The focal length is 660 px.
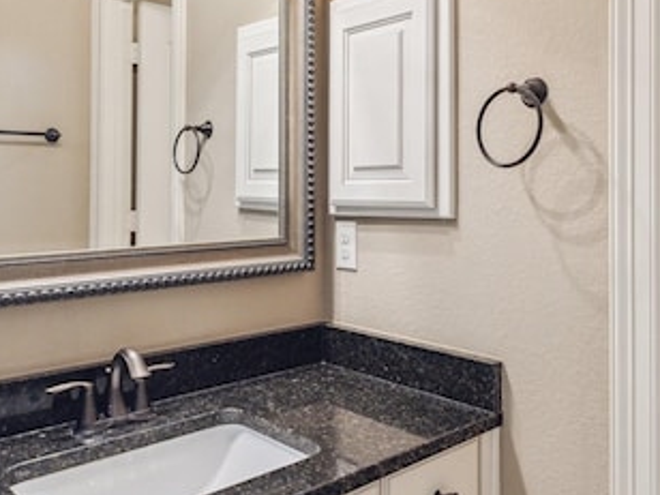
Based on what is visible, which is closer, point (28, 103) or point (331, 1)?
point (28, 103)

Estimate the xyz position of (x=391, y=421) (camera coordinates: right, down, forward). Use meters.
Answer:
(0.12, 0.33, 1.30)

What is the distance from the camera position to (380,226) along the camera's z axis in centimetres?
155

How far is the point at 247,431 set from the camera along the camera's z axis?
1325 mm

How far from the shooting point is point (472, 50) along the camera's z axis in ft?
4.30

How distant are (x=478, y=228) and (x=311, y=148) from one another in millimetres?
501

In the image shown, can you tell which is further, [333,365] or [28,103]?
[333,365]

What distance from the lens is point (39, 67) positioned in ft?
4.14

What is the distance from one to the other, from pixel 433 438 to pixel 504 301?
30 centimetres

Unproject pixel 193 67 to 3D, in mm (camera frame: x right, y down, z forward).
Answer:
(-302, -407, 1472)

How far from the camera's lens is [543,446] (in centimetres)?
127

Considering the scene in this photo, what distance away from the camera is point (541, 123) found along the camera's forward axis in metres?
1.19

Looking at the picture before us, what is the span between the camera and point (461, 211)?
4.46 feet

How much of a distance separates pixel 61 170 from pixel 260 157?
1.48 feet

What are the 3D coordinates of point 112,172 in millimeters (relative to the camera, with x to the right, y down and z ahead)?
(-437, -156, 1361)

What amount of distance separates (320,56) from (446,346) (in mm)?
773

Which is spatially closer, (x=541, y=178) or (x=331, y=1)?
(x=541, y=178)

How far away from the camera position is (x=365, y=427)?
127cm

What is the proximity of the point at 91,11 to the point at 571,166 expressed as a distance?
0.98 metres

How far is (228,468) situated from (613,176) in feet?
2.92

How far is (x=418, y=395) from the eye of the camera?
1.45m
